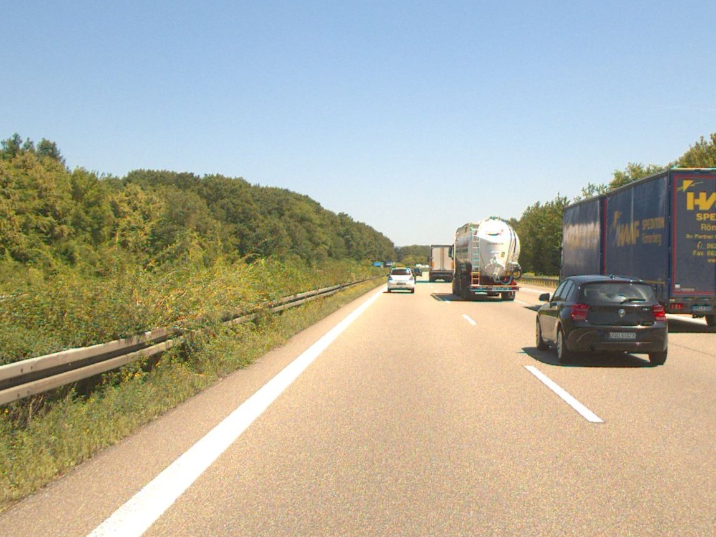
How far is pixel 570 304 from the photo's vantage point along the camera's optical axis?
15.2m

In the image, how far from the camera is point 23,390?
840cm

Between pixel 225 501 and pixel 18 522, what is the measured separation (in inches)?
50.7

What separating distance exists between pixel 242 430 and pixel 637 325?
747 cm

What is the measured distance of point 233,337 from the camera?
53.2 feet

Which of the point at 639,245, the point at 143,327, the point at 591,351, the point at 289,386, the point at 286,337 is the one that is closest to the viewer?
the point at 143,327

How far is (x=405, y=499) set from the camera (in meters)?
6.77

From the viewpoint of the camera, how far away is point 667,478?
7.35 metres

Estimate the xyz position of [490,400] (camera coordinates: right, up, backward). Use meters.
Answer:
(1.56, -1.48, -11.81)

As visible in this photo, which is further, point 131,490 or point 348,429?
point 348,429

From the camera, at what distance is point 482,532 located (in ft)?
19.2

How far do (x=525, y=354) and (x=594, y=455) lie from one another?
9.99 metres

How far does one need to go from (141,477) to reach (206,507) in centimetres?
117

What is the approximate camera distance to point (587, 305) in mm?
14833

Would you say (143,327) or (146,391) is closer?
(146,391)

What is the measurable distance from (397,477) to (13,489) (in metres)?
2.65

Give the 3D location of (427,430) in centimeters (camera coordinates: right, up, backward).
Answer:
(66, -147, -958)

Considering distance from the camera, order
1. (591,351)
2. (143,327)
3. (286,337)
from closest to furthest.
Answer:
(143,327) → (591,351) → (286,337)

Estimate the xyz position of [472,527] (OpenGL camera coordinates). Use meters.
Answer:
(0.68, -1.45, -5.90)

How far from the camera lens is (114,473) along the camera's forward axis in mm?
7597

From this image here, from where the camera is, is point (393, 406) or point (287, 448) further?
point (393, 406)

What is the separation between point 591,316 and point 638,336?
741mm

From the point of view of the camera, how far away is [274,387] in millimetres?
12951
